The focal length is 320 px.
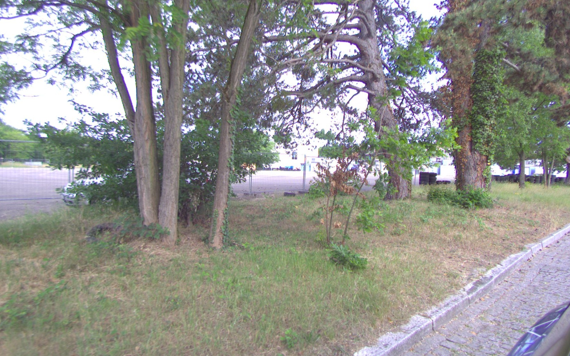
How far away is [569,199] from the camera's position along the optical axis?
13.1 m

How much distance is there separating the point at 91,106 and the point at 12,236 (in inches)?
99.9

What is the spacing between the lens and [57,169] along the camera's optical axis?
5.26 m

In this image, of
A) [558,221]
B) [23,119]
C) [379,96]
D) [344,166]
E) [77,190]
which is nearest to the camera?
[379,96]

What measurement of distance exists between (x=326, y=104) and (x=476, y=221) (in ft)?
19.1

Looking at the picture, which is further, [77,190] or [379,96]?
[77,190]

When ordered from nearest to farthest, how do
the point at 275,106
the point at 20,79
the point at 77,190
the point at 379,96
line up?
1. the point at 379,96
2. the point at 77,190
3. the point at 20,79
4. the point at 275,106

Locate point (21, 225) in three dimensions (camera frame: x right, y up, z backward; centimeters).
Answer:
(-415, -72, -500)

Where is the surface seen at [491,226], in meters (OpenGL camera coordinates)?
(4.14, -0.93, -6.53)

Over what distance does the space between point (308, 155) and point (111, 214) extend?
482 inches

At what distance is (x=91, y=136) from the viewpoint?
5.27m

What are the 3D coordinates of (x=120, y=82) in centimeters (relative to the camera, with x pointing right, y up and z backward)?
(-264, 147, -507)

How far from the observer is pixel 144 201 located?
4799mm

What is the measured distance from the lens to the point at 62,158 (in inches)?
220

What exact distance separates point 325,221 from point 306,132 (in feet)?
33.4

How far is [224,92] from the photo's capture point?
16.1 feet

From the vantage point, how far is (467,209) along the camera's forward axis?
915cm

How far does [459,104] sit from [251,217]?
7629 mm

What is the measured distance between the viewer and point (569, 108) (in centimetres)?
1213

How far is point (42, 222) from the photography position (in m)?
5.28

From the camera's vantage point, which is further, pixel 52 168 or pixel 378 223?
pixel 378 223

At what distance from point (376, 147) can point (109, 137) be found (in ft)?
14.4

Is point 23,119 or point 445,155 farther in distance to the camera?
point 23,119
